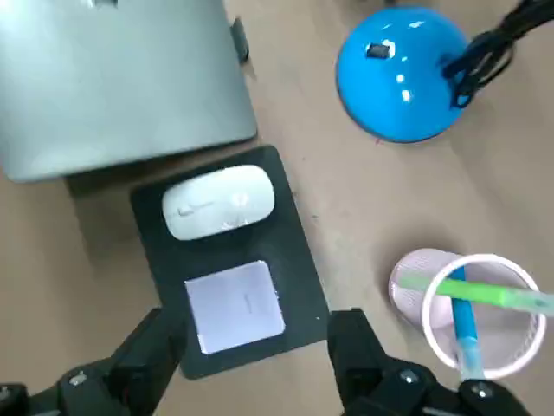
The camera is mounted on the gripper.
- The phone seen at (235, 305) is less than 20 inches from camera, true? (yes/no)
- yes
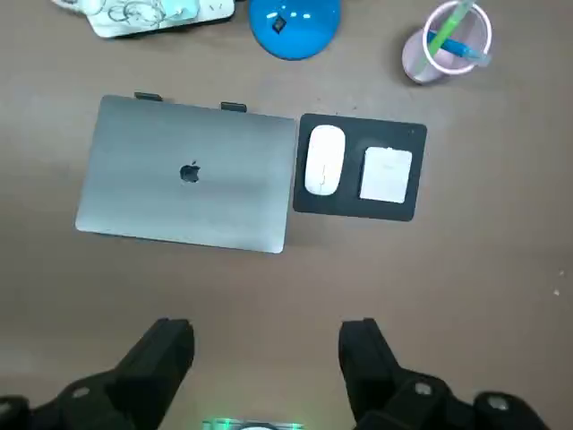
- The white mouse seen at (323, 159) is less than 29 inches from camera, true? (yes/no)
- yes
